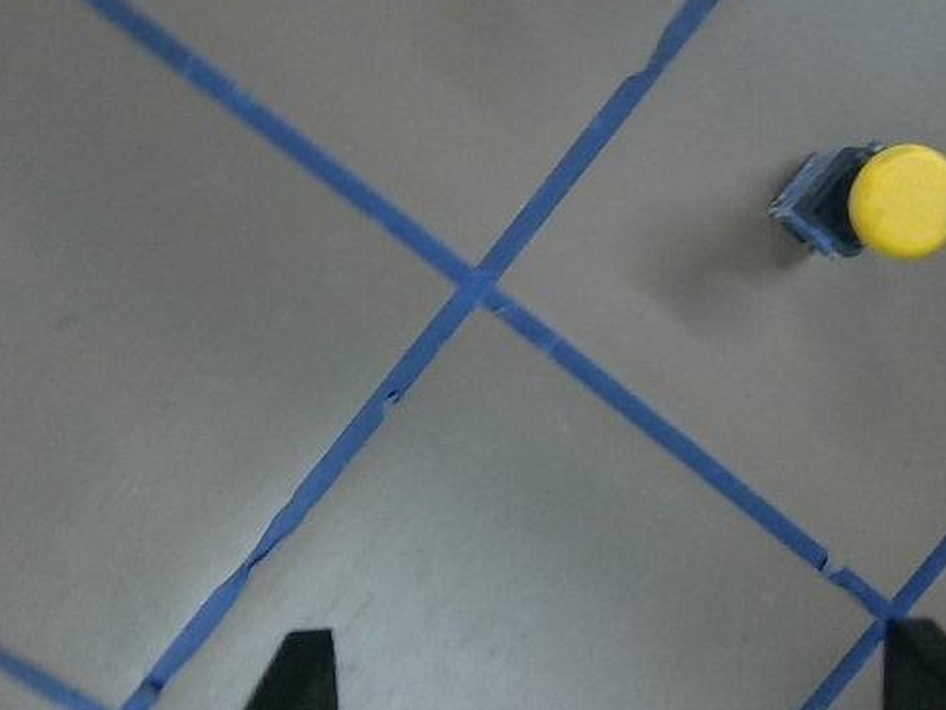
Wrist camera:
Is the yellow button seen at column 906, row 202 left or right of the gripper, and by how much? The off-center distance of the yellow button seen at column 906, row 202 from the gripper centerline is 110 mm right.
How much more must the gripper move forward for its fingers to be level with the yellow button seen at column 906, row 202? Counting only the direction the gripper points, the yellow button seen at column 906, row 202 is ahead of the jaw tips by 145 mm.
